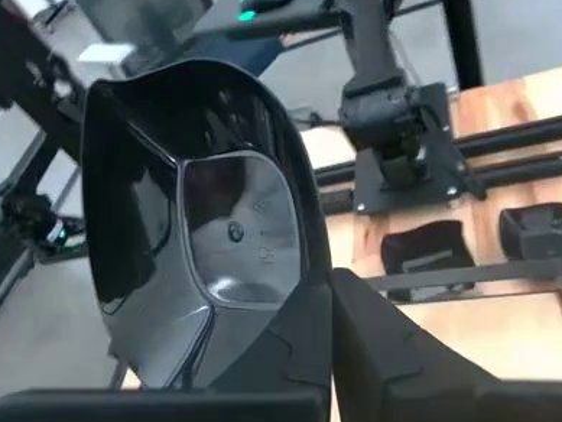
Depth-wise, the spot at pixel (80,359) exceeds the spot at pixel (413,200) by 4 feet.
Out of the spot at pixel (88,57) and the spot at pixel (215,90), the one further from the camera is the spot at pixel (88,57).
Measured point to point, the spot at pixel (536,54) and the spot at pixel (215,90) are 6 feet apart.
